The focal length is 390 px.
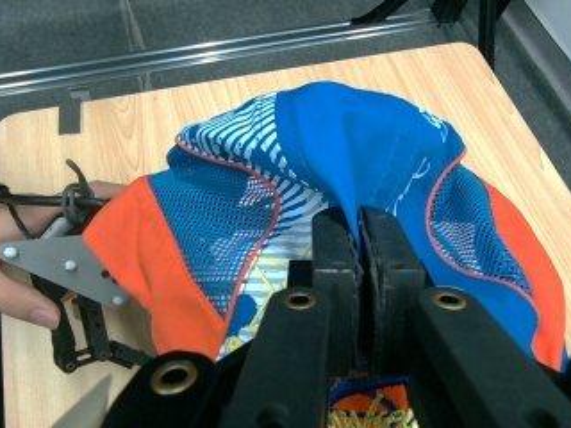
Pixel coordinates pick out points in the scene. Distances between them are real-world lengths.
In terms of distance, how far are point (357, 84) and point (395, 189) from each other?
38.9cm

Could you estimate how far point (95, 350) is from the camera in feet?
0.966

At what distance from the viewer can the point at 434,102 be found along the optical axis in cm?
47.9

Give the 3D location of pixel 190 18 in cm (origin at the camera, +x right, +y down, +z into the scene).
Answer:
(-32.4, -66.9, 135.1)

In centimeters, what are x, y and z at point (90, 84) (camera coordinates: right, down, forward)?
(-59.5, -39.7, 123.4)

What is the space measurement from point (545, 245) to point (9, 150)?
572 millimetres

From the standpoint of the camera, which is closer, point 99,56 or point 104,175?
point 104,175

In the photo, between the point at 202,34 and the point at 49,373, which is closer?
the point at 49,373

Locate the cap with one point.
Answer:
(350, 168)

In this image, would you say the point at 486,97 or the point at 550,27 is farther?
the point at 550,27

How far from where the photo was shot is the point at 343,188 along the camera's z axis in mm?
101

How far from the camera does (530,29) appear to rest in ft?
4.537

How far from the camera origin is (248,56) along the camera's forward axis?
132.5 cm

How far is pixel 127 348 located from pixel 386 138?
271 mm

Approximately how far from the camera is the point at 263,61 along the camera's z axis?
51.99 inches

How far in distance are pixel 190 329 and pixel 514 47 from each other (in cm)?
172.6

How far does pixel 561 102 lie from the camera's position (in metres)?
1.279

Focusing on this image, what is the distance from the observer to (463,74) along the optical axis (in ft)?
1.658
